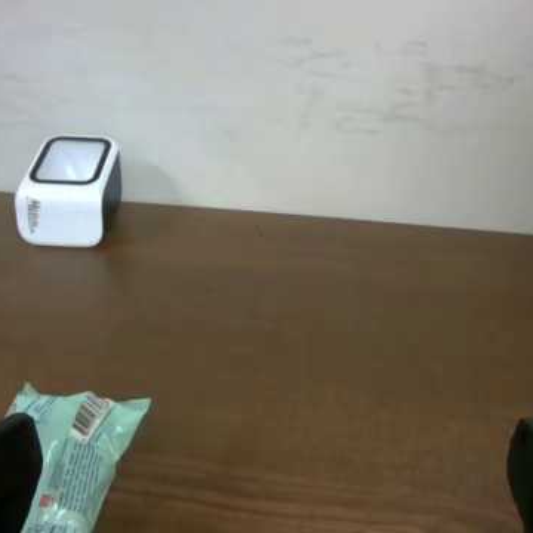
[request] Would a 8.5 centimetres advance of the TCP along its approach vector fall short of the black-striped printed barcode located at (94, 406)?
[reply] Yes
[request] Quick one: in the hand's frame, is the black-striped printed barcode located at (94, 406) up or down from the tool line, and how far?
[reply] Down by 11.2 centimetres
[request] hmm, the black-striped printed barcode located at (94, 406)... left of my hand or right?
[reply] Left
